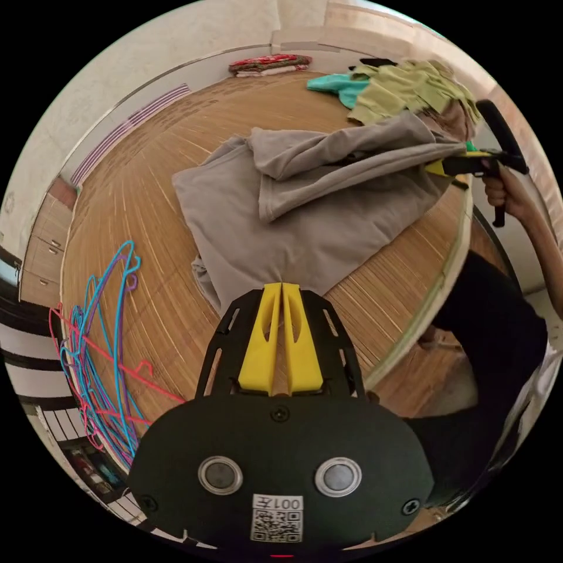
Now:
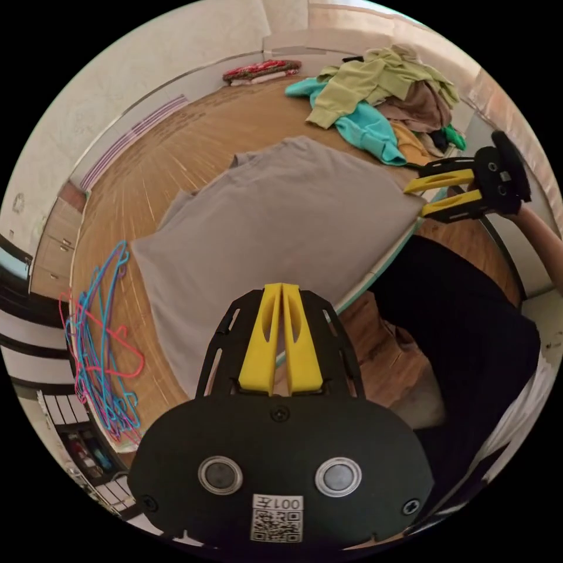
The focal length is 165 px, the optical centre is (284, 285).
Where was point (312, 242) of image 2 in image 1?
[405, 255]
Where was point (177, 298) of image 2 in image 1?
hidden
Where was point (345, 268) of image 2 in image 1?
[433, 283]
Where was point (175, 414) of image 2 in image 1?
on the gripper
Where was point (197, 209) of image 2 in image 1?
[249, 200]
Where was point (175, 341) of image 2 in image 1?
hidden
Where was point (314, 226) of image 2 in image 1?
[403, 237]
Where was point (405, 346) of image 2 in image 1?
[426, 345]
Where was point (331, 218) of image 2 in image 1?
[415, 230]
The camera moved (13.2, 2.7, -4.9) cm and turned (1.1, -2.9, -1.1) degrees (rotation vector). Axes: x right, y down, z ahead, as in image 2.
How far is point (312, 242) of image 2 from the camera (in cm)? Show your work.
Same point in image 1: (405, 255)
Lens distortion: too large to triangulate
Depth ~ 22.4 cm
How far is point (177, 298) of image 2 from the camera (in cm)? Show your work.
Same point in image 1: hidden, so can't triangulate
Depth ~ 23.3 cm
